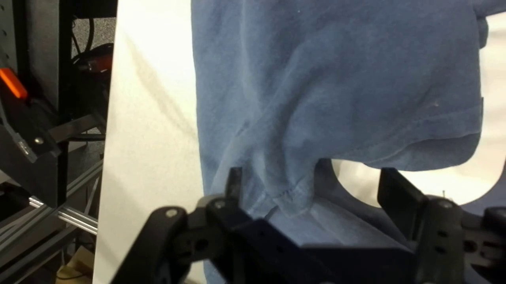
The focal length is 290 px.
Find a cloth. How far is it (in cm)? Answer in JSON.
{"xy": [338, 79], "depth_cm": 16.6}
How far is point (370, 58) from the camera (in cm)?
16.0
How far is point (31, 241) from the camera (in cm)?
169.1
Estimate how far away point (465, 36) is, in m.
0.148
